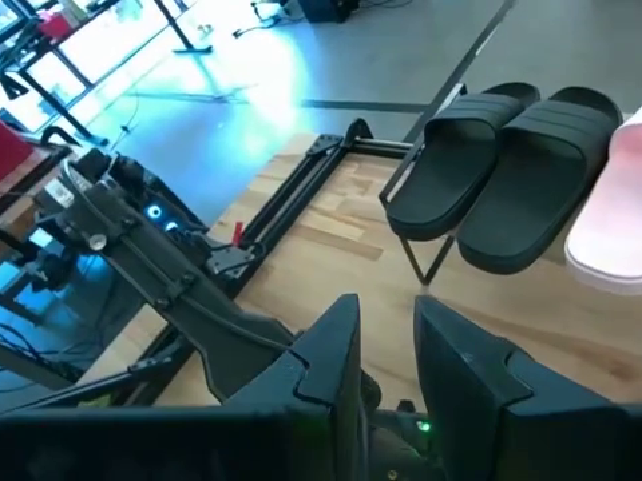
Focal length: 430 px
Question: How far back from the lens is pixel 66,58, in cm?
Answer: 419.4

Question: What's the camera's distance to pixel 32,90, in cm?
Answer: 393.3

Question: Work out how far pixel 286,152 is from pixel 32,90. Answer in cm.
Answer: 397.4

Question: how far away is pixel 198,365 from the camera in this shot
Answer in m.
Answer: 0.692

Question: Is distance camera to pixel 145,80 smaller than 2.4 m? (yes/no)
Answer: No

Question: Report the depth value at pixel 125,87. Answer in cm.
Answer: 461.6

